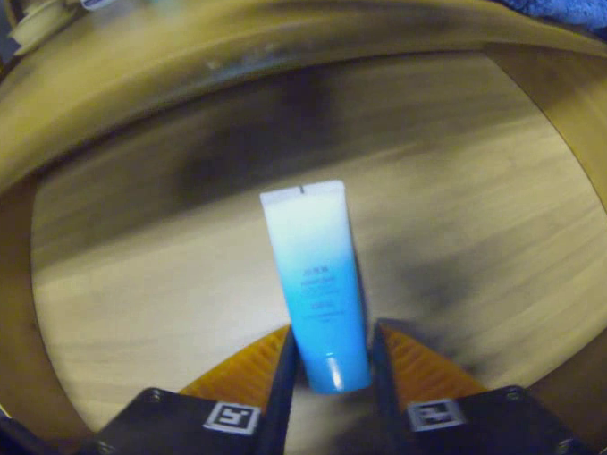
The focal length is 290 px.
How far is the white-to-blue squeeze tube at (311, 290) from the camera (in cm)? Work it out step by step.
True size ≈ 3.6 cm
Endpoints: (283, 296), (360, 282)
Size in the image = √((360 − 283)² + (296 − 282)²) = 78 px
Depth = focal length × true size / size in the image = 290 × 3.6 / 78 = 13.4 cm
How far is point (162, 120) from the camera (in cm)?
19.3
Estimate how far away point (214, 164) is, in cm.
18.0
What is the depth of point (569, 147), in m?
0.18
